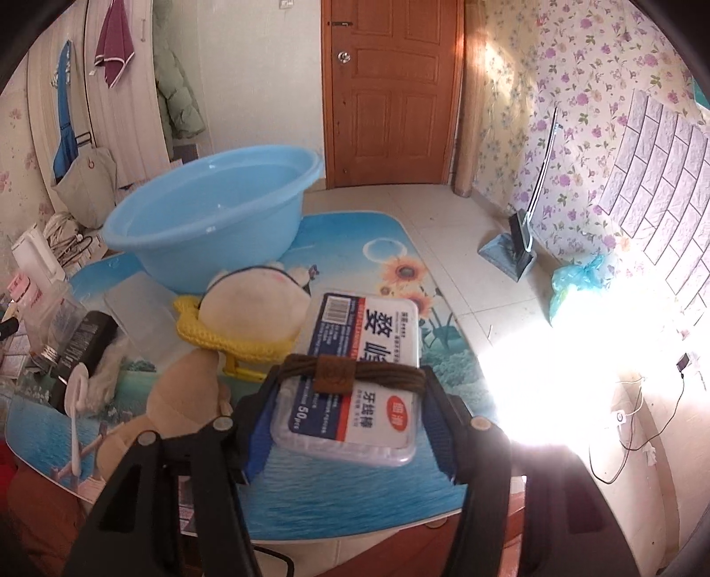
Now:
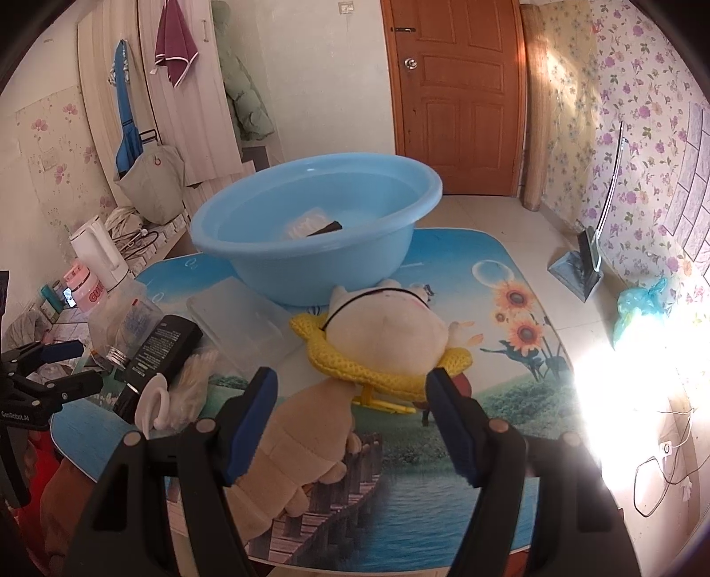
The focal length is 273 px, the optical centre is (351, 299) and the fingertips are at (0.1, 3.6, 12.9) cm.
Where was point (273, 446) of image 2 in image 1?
[152, 410]
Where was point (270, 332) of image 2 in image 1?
[165, 317]
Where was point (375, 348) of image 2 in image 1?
[230, 317]
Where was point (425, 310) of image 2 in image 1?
[285, 282]
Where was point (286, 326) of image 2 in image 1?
[173, 308]
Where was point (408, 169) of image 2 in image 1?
[301, 155]
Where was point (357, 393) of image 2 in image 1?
[222, 362]
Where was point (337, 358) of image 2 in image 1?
[195, 327]
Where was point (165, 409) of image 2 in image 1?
[84, 393]
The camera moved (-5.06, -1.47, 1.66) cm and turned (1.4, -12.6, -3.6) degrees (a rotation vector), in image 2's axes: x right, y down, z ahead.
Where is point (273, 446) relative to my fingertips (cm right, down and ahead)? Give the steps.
In image 1: (152, 410)
Lens distortion: too large to triangulate
Depth ~ 12.2 cm
Right of the camera ~ -4.1 cm
Down from the camera ~ 7.6 cm
Offset = (right, down, depth) - fingertips = (-4.1, 7.6, 12.2) - (0.1, 3.6, 12.9) = (-4.2, 4.0, -0.7) cm
Between the fingers? no
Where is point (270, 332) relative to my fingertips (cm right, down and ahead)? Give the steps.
In image 1: (165, 317)
Lens distortion: too large to triangulate
Depth ~ 20.0 cm
Right of the camera ~ -6.1 cm
Down from the camera ~ 2.5 cm
Offset = (right, down, depth) - fingertips = (-6.1, 2.5, 20.0) - (0.1, 3.6, 12.9) = (-6.2, -1.1, 7.1) cm
Between the fingers? no
